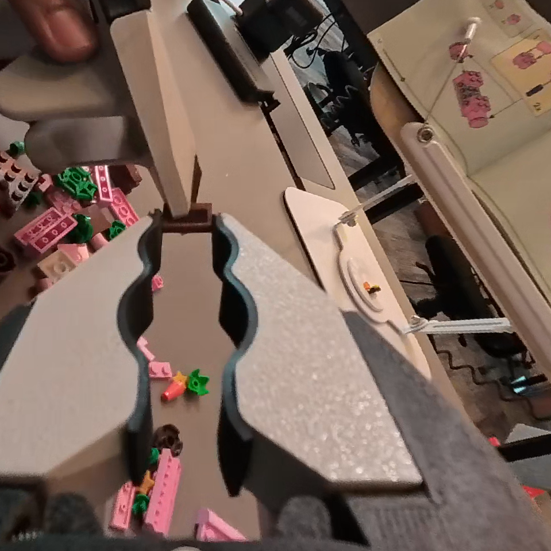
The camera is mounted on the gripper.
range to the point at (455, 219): 37.2 cm
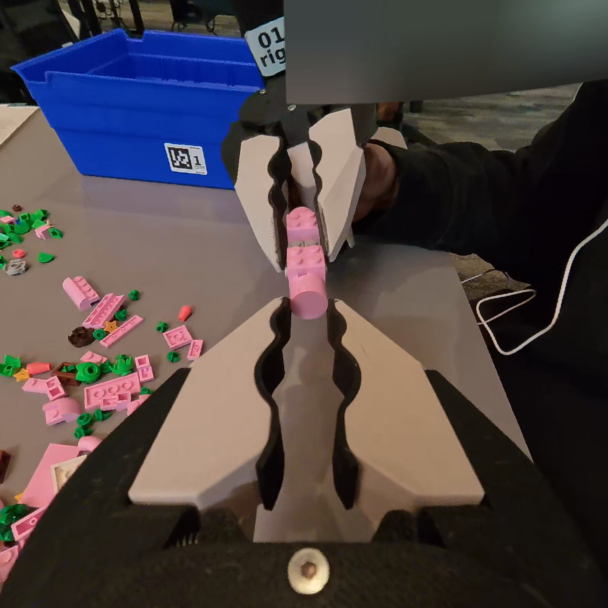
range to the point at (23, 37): 170.0 cm
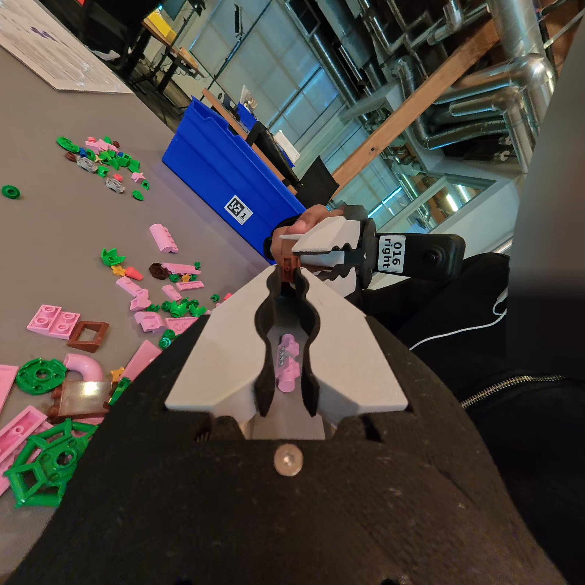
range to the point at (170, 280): 22.1 cm
